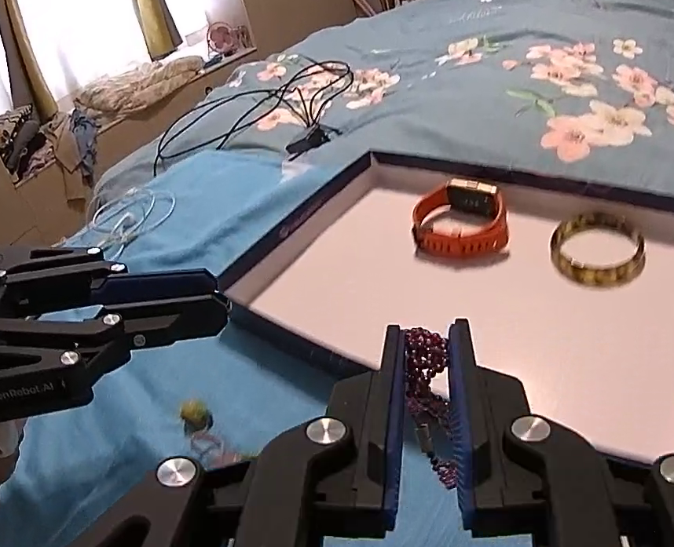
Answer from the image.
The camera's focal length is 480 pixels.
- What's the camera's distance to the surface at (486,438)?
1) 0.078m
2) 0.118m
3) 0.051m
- 1
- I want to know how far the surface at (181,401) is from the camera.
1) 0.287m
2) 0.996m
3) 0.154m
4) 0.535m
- 1
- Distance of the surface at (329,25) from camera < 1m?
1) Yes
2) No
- 2
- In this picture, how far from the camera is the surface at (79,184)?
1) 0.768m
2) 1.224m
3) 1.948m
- 3
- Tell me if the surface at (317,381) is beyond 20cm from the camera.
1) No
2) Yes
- 2
